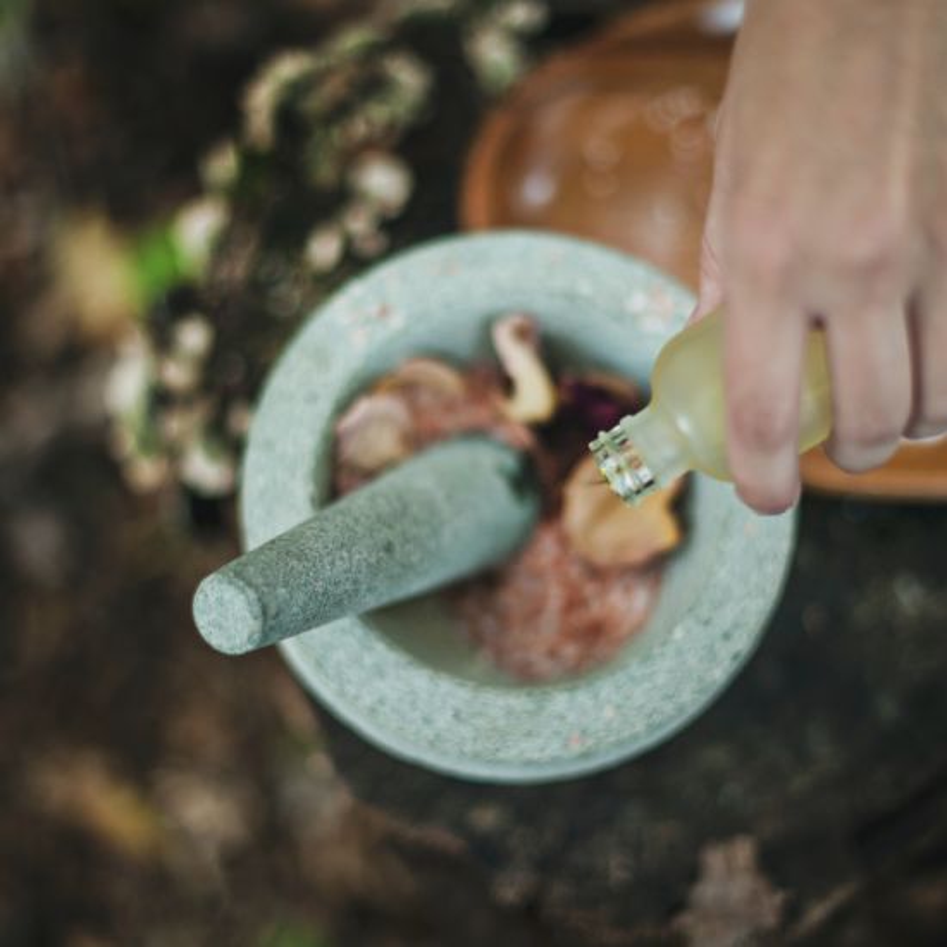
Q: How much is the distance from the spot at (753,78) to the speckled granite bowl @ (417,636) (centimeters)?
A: 17.6
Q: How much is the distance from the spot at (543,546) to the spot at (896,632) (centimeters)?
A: 12.5
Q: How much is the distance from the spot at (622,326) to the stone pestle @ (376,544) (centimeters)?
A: 9.8
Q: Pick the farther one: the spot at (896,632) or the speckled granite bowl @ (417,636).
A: spot at (896,632)
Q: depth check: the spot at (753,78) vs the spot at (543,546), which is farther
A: spot at (543,546)
